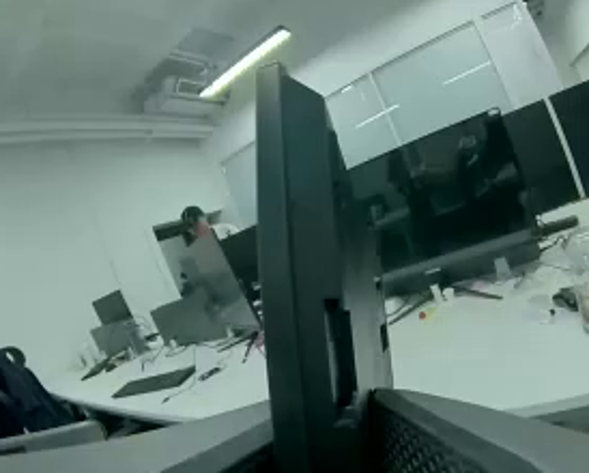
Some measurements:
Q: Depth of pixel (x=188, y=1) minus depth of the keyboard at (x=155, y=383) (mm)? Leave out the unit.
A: 1625
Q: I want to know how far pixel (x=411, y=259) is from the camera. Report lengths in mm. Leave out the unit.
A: 888
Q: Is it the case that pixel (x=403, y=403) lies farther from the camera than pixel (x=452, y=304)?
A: no
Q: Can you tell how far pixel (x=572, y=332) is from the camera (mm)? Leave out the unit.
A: 444
